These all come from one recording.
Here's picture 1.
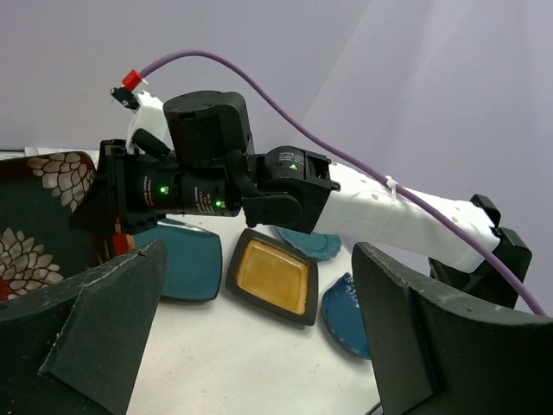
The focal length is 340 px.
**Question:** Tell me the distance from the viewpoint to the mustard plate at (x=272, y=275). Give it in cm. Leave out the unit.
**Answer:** 72.7

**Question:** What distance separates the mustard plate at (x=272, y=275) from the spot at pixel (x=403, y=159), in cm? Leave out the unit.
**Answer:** 45.3

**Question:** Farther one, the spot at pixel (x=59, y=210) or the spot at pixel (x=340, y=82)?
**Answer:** spot at pixel (x=340, y=82)

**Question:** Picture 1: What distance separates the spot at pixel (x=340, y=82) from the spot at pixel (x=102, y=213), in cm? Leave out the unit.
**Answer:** 82.4

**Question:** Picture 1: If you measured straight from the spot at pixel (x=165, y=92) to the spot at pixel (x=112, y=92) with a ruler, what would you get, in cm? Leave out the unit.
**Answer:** 48.0

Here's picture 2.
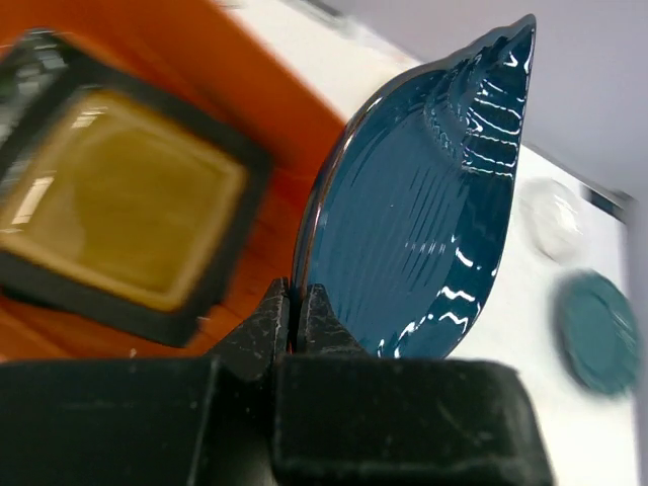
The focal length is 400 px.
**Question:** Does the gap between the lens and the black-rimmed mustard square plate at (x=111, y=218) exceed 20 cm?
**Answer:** yes

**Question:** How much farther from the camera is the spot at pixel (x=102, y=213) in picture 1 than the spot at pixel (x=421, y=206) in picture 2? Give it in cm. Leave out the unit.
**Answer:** 16.5

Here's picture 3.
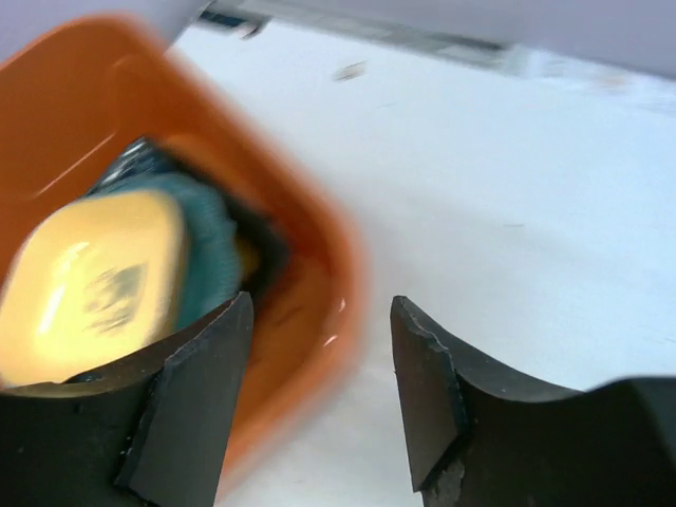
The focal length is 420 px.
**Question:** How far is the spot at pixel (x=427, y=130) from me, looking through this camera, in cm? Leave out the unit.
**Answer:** 44.0

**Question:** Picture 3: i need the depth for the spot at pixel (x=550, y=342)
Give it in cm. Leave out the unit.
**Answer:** 34.1

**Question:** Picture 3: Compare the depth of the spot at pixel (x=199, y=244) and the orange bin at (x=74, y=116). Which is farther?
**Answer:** orange bin at (x=74, y=116)

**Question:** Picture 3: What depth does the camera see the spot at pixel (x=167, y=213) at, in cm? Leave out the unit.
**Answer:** 29.1

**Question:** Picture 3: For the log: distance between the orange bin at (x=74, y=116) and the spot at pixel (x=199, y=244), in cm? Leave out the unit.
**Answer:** 22.0

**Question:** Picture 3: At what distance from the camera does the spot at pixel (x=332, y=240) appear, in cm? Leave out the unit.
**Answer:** 23.2

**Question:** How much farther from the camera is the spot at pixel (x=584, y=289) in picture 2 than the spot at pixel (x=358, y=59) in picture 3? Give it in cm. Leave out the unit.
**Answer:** 17.5

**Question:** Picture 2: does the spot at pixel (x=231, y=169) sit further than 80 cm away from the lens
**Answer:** no

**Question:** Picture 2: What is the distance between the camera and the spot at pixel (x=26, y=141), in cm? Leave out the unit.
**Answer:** 31.0

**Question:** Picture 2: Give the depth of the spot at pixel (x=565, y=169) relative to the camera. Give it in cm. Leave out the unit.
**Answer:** 78.5

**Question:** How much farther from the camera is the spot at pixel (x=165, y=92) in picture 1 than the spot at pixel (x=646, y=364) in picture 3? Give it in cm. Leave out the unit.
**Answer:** 46.0

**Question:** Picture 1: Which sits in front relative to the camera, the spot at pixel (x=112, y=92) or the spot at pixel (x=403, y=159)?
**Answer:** spot at pixel (x=112, y=92)

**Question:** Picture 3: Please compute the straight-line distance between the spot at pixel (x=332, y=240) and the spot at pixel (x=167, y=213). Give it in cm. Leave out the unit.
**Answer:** 13.3

